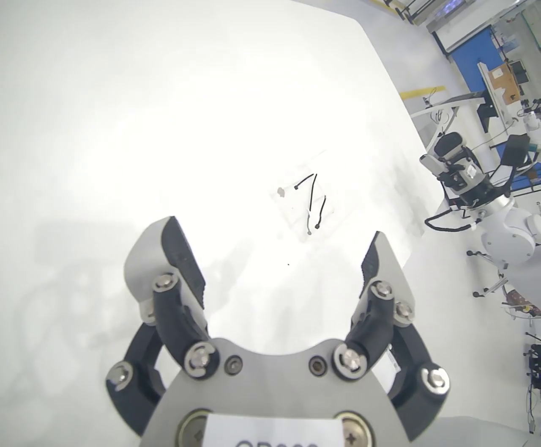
The spot at pixel x=140, y=158 is how far from the camera? -> 19.1 centimetres
The spot at pixel x=225, y=122 is how far from the camera? -> 25.1 centimetres
The spot at pixel x=435, y=297 is how far from the camera? -> 176.0 centimetres
The spot at pixel x=244, y=254 is how far from the camera? -> 22.6 centimetres
The spot at pixel x=204, y=7 is how far from the camera? -> 26.9 centimetres
The spot at pixel x=465, y=299 is how far from the camera? -> 203.9 centimetres
How long would a straight line from the spot at pixel x=140, y=158 to the spot at pixel x=465, y=299 be? -> 298.5 centimetres
